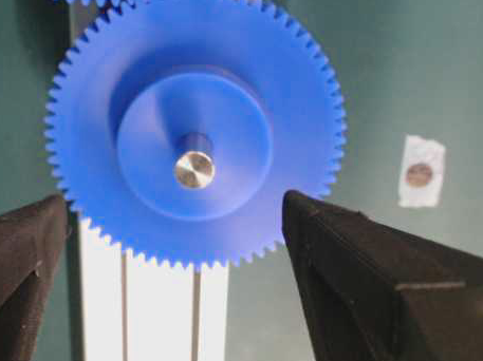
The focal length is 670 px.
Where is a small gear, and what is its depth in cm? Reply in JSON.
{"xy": [196, 106], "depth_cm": 21.7}
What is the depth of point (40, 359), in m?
0.330
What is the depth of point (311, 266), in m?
0.146
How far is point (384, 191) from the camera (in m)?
0.299
